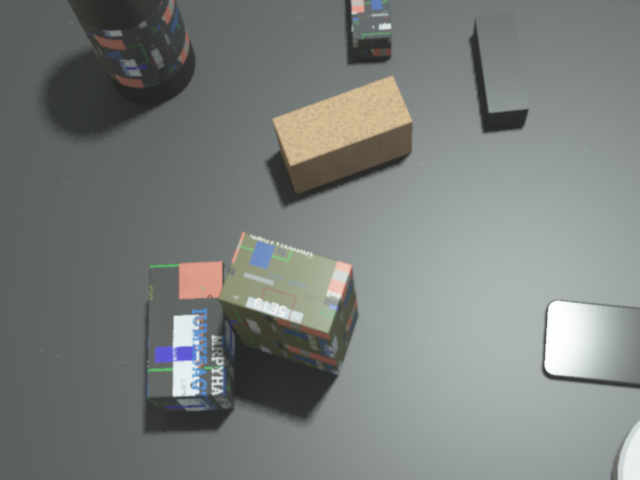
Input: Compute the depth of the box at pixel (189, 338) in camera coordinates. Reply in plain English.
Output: It's roughly 101.7 cm from the lens.
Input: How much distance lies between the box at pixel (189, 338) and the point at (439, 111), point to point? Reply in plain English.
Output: I'd say 33.5 cm.
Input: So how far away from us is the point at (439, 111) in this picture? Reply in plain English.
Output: 114.5 cm from the camera.
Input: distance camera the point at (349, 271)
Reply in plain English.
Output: It's 93.0 cm away.
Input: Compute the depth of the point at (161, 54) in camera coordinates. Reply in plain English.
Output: I'd estimate 108.4 cm.
